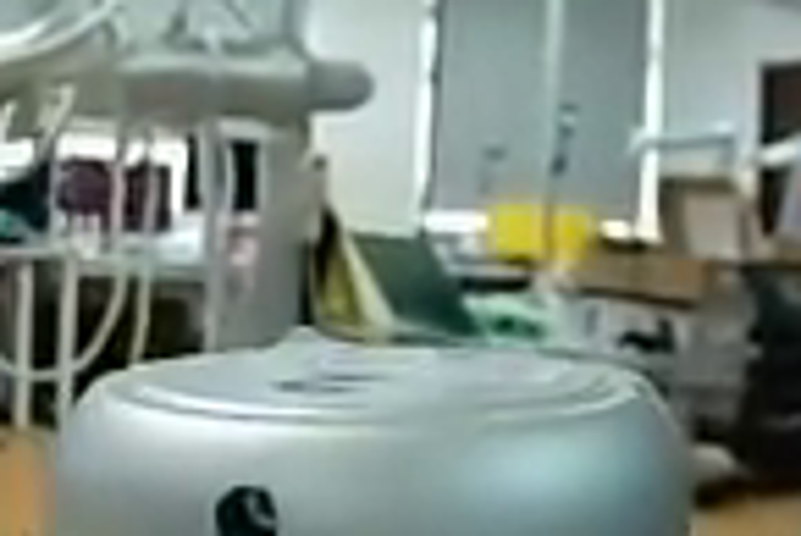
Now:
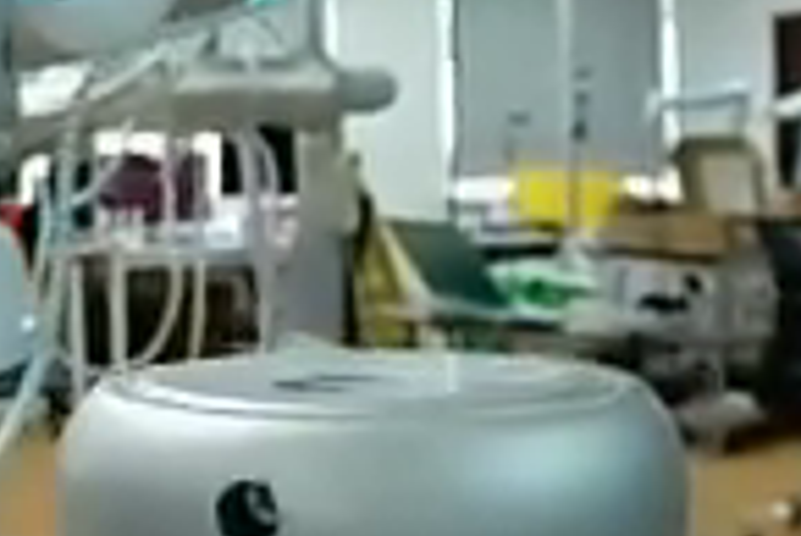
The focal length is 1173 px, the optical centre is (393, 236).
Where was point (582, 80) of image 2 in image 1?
[566, 113]
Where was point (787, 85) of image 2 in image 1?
[773, 133]
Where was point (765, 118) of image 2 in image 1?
[749, 164]
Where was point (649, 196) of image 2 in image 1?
[626, 237]
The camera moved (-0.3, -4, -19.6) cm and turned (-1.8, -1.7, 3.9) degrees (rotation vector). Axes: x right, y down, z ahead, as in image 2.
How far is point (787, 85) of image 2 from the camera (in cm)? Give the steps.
Same point in image 1: (773, 133)
Lens distortion: too large to triangulate
Depth by eye: about 520.8 cm
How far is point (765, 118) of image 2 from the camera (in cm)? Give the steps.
Same point in image 1: (749, 164)
Lens distortion: too large to triangulate
Depth by eye: about 496.3 cm
